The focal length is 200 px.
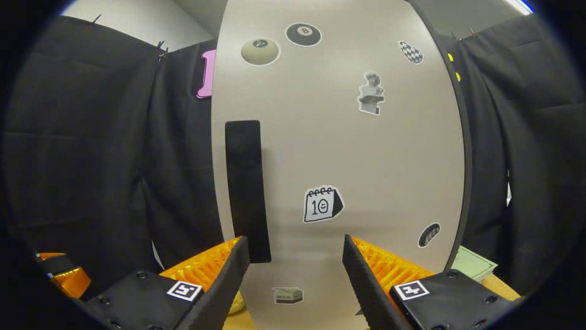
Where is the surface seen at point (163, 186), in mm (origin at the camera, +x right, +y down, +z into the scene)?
(-468, 90, 601)

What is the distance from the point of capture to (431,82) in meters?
0.202

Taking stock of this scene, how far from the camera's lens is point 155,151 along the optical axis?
624mm

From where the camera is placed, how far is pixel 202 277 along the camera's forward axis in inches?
3.14

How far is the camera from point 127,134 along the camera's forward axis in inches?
25.45

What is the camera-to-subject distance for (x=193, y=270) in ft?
0.275

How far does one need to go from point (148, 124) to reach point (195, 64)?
34.0 centimetres

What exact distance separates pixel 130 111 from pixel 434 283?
1.088m

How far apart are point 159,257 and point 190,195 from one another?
0.388 meters

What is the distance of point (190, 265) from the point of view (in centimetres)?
8.9

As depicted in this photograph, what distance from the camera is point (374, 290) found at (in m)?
0.070

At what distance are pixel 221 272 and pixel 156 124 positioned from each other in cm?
77.7

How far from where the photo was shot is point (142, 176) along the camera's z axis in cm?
62.5

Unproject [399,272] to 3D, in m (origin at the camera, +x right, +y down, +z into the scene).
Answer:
(0.056, 0.065, 0.080)

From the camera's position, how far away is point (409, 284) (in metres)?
0.063

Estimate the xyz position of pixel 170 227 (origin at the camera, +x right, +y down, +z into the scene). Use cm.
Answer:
(-44.0, 25.9, 58.3)

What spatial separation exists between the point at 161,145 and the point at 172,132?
2.82 inches
